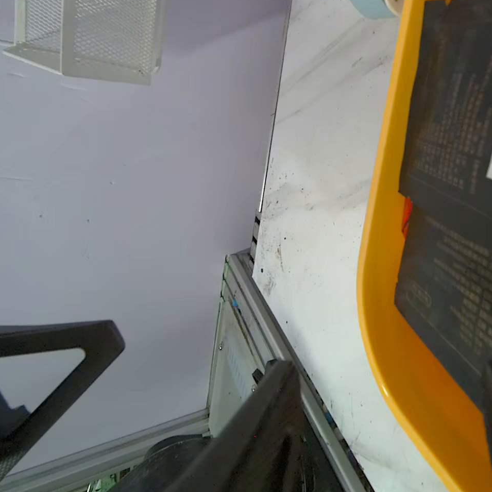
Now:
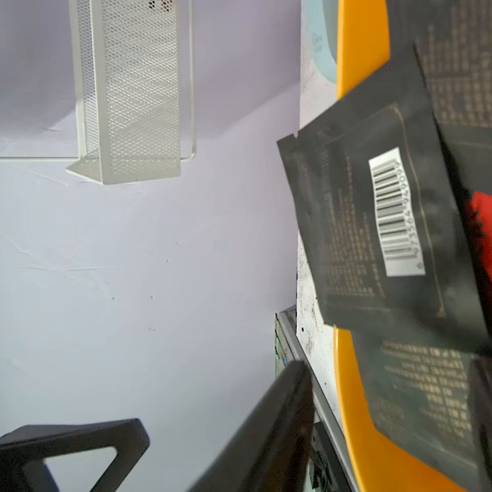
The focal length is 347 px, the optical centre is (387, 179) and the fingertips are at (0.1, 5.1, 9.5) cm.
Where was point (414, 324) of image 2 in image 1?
[491, 231]
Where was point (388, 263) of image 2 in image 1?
out of view
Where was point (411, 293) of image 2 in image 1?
out of view
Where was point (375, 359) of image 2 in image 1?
[427, 248]
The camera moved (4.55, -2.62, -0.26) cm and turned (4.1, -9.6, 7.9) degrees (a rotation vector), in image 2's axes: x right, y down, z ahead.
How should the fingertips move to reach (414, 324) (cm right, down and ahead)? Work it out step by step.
Same point in image 1: (491, 231)
Lens distortion: small
Corrected for the turn = (491, 231) rotated by (-4.1, 9.6, -7.9) degrees = (569, 241)
Disparity in x = 569 − 414 = 155 px
Pixels from centre = 569 − 387 = 182 px
Depth = (focal length × move right − pixels from centre × move ahead) ÷ disparity = (347 × 4.55 − 182 × (-0.26)) ÷ 155 = (1578.85 − (-47.32)) ÷ 155 = 1626.17 ÷ 155 = 10.5 cm
Right of the camera ≈ 0.8 cm
Down from the camera ≈ 4.1 cm
From the fingertips = (right, down, depth) − fingertips = (0.8, 4.1, 10.5) − (0.1, 5.1, 9.5) = (0.7, -1.0, 1.0) cm
If I closed now, would that point be between the fingertips? maybe
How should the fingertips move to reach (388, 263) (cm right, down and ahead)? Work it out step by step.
Same point in image 1: out of view, so can't triangulate
Depth by eye ≈ 11.2 cm
Right of the camera ≈ 0.0 cm
Down from the camera ≈ 2.5 cm
From the fingertips = (right, down, depth) − fingertips = (0.0, 2.5, 11.2) − (0.1, 5.1, 9.5) = (-0.1, -2.6, 1.7) cm
If I closed now, would that point be between the fingertips? no
